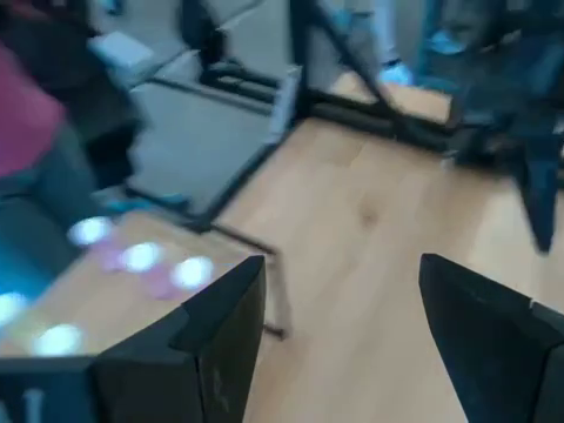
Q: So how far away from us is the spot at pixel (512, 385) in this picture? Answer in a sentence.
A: In camera coordinates, the spot at pixel (512, 385) has a depth of 2.6 inches.
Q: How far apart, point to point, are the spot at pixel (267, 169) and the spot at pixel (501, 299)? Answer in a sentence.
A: The actual distance between the spot at pixel (267, 169) and the spot at pixel (501, 299) is close to 25.2 inches.
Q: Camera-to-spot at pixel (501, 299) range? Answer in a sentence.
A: The range from the camera to the spot at pixel (501, 299) is 2.9 inches.
